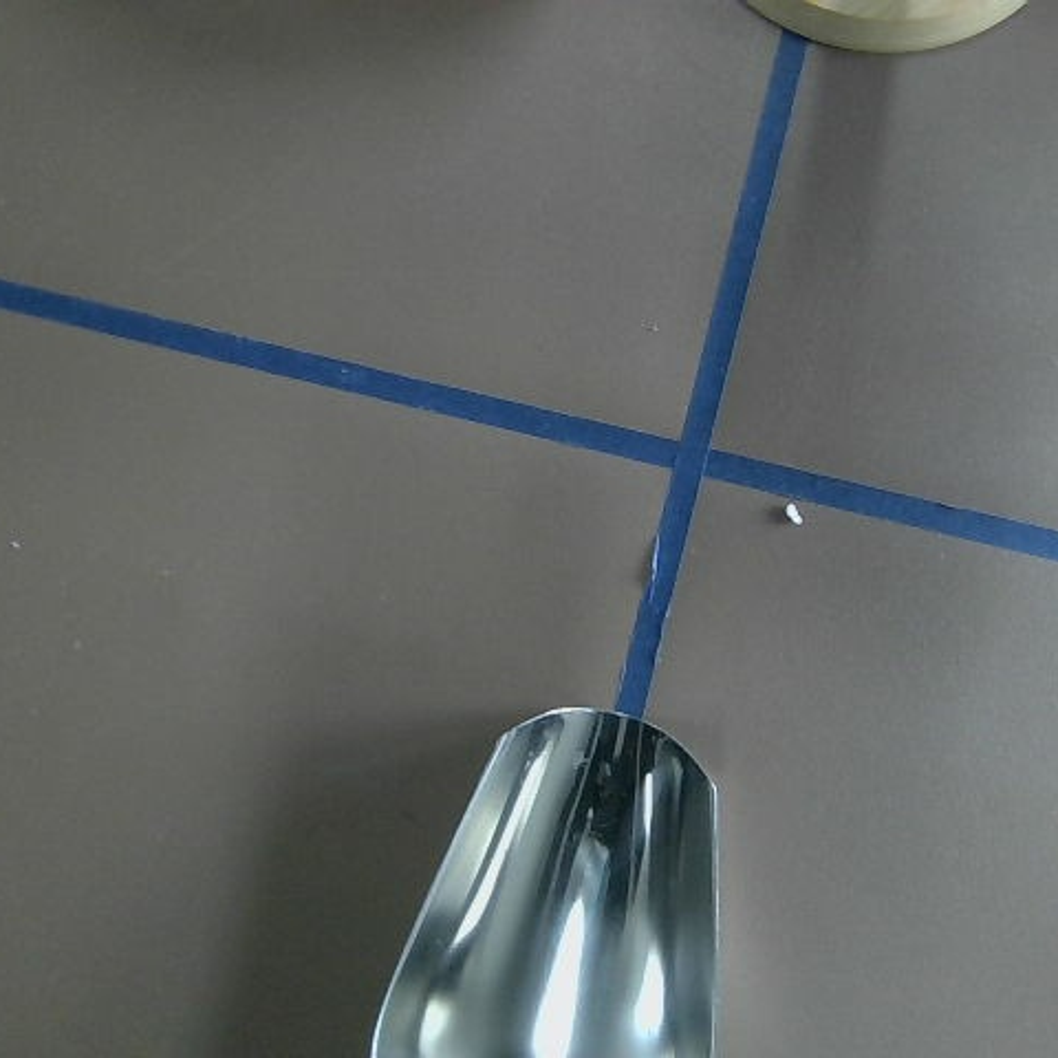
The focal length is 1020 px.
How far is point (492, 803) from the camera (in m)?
0.315
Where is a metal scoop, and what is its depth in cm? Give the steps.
Position in the image: (560, 942)
Opposite edges: (435, 883), (715, 883)
Size in pixels = 715 − 435 = 280 px
Real size ≈ 8.7 cm
Depth = focal length × real size / size in pixels = 1020 × 8.7 / 280 = 31.7 cm
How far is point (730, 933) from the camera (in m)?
0.331
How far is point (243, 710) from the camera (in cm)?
33.7
